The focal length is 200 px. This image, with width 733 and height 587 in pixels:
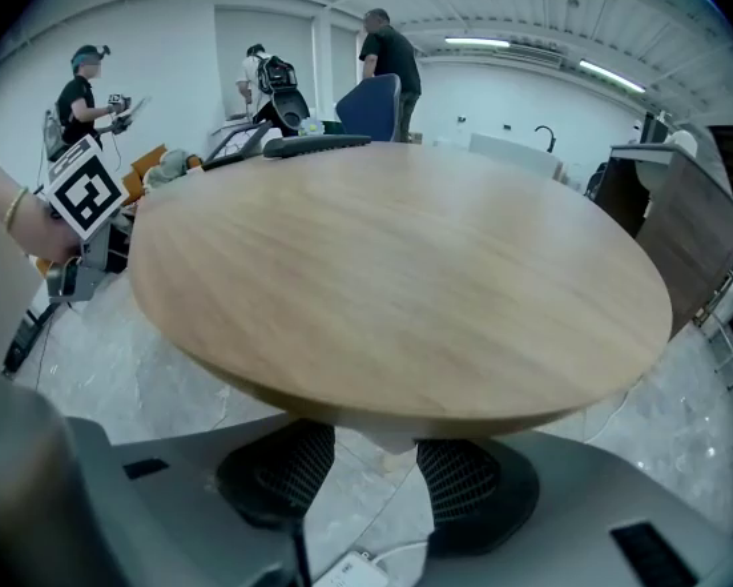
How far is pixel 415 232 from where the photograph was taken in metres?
0.07

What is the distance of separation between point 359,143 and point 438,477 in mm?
398

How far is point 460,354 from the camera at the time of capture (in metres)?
0.04

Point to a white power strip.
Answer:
(347,586)

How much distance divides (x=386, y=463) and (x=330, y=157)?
49.9 cm

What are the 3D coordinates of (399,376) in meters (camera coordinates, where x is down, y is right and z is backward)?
(0.015, 0.006, -0.035)

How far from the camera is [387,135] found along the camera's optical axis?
0.90 metres

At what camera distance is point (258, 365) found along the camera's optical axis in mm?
40

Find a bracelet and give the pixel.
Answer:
(12,212)

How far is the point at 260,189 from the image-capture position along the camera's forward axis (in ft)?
0.36

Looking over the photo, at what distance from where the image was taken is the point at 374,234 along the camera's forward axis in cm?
6.8

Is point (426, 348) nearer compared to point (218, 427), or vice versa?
point (426, 348)

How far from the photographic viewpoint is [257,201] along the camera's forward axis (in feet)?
0.32

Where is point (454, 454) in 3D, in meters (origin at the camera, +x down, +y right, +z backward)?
(0.061, 0.033, -0.058)

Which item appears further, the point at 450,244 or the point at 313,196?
the point at 313,196

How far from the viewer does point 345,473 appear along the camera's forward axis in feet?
1.03

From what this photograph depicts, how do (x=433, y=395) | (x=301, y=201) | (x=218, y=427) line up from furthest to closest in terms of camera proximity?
1. (x=218, y=427)
2. (x=301, y=201)
3. (x=433, y=395)

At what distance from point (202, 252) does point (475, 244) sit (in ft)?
0.34

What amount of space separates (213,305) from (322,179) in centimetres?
10.1
